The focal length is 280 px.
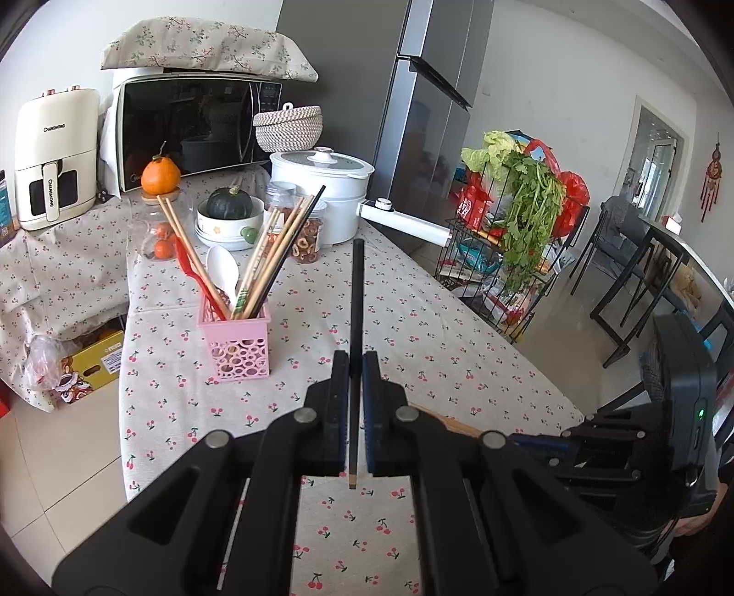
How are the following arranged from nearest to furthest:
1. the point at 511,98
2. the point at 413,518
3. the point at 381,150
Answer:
the point at 413,518 < the point at 381,150 < the point at 511,98

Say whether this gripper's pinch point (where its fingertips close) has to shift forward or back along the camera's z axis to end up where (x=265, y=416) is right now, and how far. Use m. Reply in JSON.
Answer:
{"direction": "forward", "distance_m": 0.150}

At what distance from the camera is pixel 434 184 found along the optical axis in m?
1.17

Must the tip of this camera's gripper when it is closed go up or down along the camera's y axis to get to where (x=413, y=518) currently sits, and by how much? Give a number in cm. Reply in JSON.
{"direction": "down", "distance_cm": 19.0}

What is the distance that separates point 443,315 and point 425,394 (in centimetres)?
19.1

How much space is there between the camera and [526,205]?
43.1 centimetres

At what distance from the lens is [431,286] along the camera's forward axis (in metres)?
0.57

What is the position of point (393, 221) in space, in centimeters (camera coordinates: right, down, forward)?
(8.2, -14.2, 58.4)

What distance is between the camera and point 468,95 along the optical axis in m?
1.02

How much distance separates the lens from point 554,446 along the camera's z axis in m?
0.14

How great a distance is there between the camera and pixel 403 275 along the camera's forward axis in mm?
591

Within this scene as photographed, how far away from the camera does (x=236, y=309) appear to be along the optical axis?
0.30m

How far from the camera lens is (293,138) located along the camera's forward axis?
1.846 ft

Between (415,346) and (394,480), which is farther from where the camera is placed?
(415,346)

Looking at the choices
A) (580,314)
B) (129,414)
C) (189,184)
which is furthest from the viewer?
(580,314)

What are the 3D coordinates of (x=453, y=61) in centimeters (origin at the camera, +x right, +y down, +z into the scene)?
(35.8, -82.2, 72.7)

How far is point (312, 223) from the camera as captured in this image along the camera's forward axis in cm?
51.3

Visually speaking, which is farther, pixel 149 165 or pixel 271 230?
pixel 149 165

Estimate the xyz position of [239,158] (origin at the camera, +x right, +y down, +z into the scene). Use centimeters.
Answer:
(-31.3, -35.4, 66.3)

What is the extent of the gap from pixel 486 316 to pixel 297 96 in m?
0.92

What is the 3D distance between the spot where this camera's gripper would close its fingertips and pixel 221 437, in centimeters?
7.8

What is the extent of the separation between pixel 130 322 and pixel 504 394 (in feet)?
1.87

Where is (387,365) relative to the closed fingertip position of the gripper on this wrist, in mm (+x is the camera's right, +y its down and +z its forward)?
(46, 72, 250)

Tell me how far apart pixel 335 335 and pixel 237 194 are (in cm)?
36.0

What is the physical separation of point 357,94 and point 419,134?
0.767 ft

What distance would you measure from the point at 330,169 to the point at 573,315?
182.4 centimetres

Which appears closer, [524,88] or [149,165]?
[149,165]
